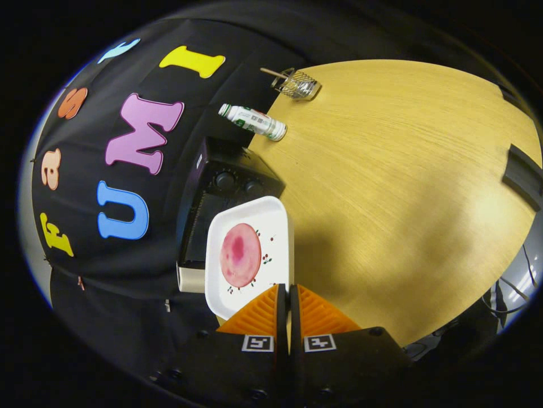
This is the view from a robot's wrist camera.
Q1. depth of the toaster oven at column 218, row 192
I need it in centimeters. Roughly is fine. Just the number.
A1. 36

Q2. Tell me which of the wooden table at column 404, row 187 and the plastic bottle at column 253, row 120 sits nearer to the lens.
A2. wooden table

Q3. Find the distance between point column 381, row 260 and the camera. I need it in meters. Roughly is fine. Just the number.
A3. 0.21

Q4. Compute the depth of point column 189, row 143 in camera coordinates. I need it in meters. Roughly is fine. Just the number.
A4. 0.70

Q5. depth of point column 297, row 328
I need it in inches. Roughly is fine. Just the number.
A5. 3

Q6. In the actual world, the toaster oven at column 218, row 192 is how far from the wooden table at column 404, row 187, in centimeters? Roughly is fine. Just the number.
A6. 33

